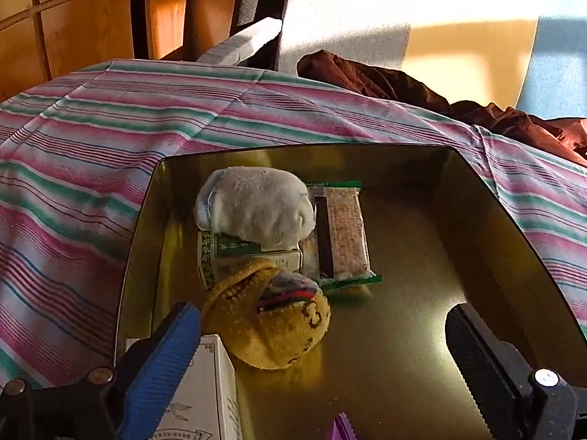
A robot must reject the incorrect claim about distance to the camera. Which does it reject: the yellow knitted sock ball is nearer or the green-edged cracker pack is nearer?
The green-edged cracker pack is nearer.
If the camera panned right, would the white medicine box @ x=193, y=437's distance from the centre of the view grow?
Yes.
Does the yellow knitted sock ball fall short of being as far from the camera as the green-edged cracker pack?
Yes.
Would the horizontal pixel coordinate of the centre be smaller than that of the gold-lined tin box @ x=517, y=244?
Yes.
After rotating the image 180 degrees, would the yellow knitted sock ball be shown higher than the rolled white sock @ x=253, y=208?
Yes.
